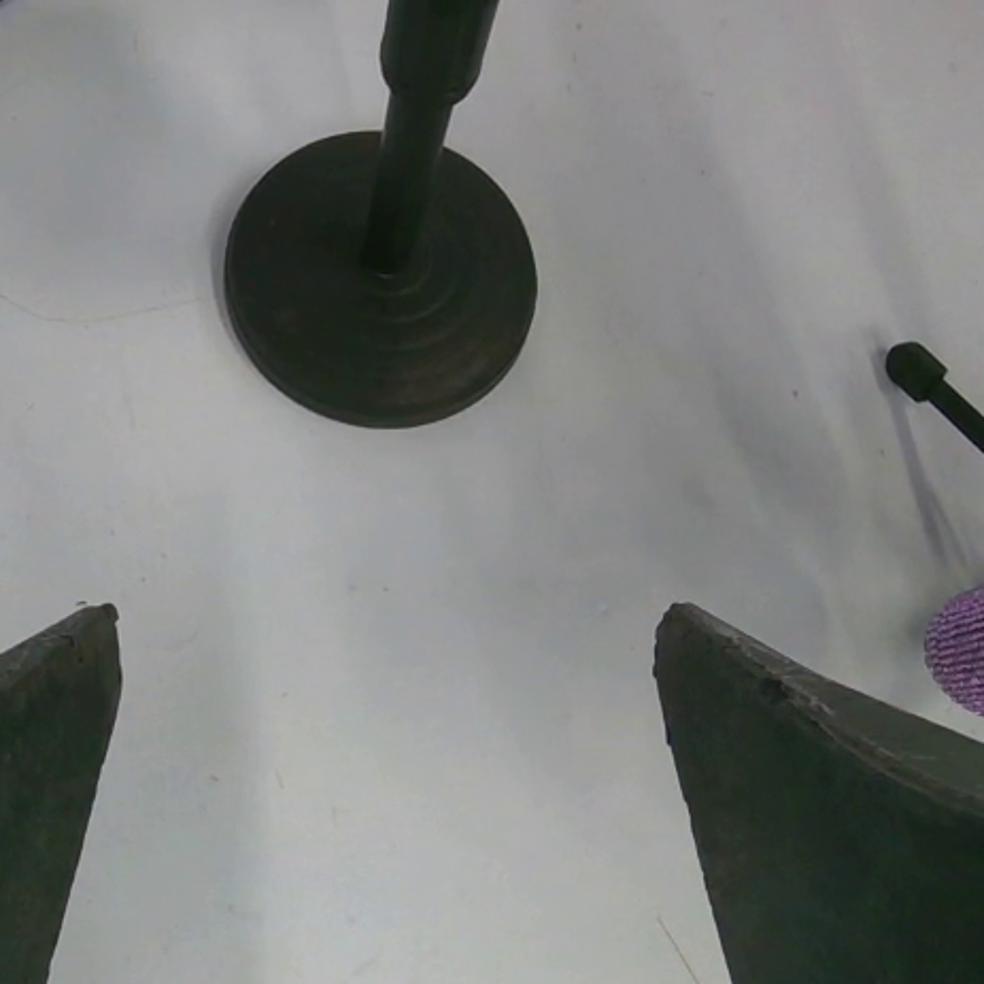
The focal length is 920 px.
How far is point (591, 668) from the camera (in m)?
0.305
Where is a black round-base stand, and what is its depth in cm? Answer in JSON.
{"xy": [381, 256], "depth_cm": 30.3}
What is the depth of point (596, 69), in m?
0.364
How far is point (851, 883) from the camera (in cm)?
8.6
